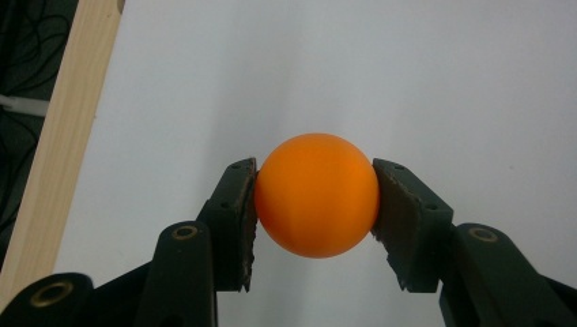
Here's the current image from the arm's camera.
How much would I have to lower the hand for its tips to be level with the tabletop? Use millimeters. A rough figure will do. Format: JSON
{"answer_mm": 126}
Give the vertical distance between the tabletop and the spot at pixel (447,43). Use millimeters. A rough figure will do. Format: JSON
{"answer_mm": 0}
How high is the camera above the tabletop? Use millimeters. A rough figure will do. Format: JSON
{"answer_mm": 238}
